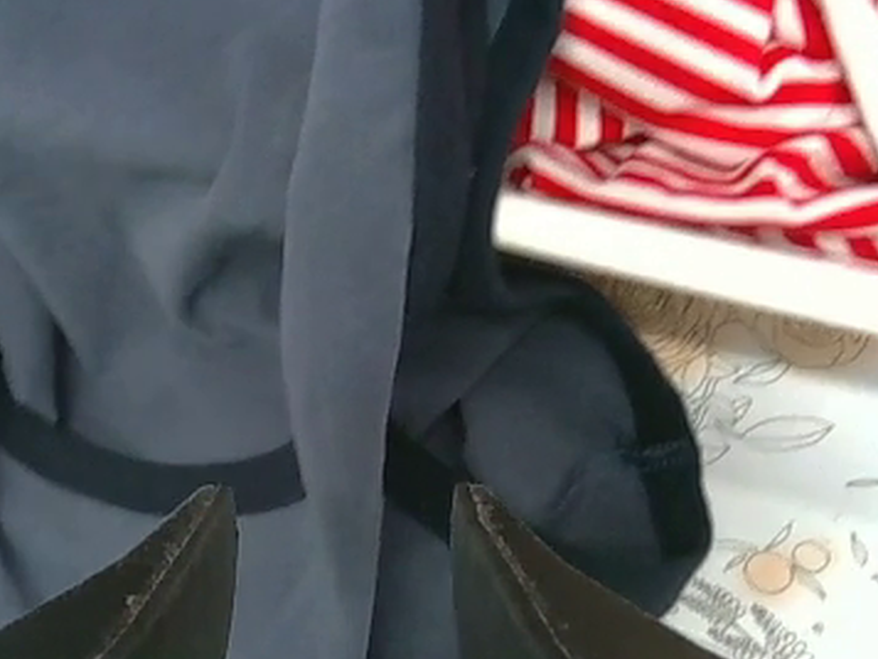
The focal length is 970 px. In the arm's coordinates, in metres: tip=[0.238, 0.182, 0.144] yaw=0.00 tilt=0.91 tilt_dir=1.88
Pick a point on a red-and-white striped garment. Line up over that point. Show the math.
Red-and-white striped garment: pixel (697, 102)
Where the gripper would land: (499, 451)
Offset right in the image ≈ 0.049 m
Offset up in the image ≈ 0.074 m
Image right, in the arm's axes = (cos(yaw), sin(yaw)) = (cos(0.00), sin(0.00)) = (1.000, 0.000)
Image up, in the arm's axes = (-sin(yaw), cos(yaw)) = (0.000, 1.000)
Move = offset right × image right + offset up × image up = 0.049 × (1.000, 0.000) + 0.074 × (0.000, 1.000) = (0.049, 0.074) m
Target = tip + move = (0.238, 0.182) + (0.049, 0.074) = (0.287, 0.256) m
Distance to move = √(0.049² + 0.074²) = 0.089 m
Already lined up (within 0.02 m)? 0.089 ≥ 0.02, so no
